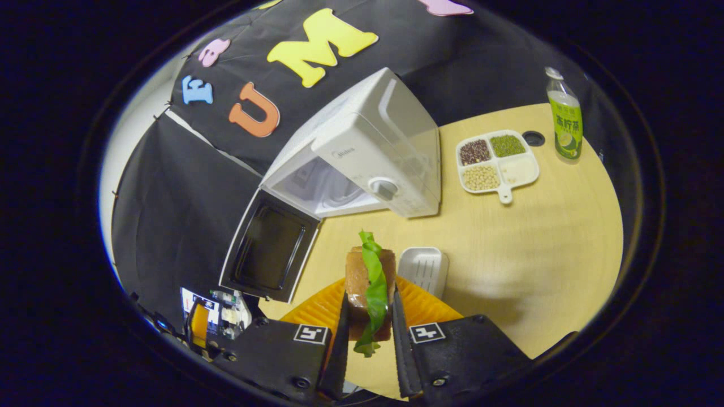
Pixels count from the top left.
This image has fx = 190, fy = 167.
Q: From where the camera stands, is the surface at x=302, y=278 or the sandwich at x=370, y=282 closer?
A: The sandwich at x=370, y=282.
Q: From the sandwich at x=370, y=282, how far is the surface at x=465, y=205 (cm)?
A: Approximately 30.6 cm.
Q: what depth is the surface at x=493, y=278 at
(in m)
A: Approximately 0.220 m.
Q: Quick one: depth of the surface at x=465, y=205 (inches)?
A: Approximately 13.0 in.
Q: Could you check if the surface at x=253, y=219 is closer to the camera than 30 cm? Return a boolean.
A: False
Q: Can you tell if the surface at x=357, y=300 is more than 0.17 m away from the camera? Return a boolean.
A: False
